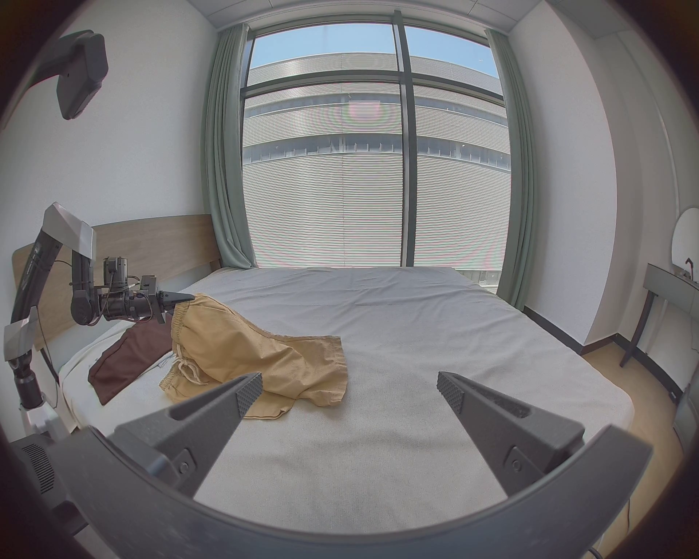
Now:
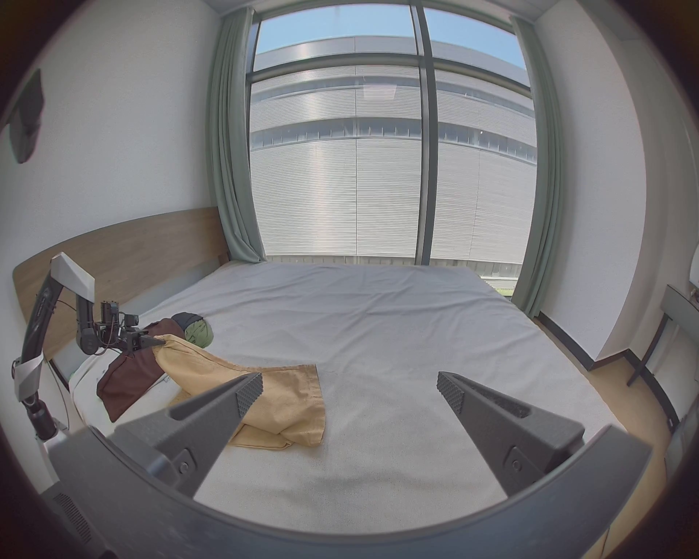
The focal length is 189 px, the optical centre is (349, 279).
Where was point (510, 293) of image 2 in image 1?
[493, 291]
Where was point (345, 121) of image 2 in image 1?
[332, 135]
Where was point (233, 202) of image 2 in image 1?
[227, 210]
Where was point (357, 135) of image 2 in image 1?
[343, 151]
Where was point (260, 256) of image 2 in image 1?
[251, 262]
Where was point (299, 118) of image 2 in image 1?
[288, 135]
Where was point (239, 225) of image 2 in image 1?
[231, 232]
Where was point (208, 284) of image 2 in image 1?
[201, 286]
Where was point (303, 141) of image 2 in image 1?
[291, 157]
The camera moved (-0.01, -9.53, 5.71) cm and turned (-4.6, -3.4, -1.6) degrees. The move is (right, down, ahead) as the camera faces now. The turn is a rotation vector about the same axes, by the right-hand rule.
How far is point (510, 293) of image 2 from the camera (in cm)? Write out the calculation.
Same point in image 1: (493, 291)
Lens distortion: too large to triangulate
Depth ≈ 135.1 cm
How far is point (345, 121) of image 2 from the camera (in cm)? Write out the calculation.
Same point in image 1: (332, 135)
Lens distortion: too large to triangulate
Depth ≈ 112.4 cm
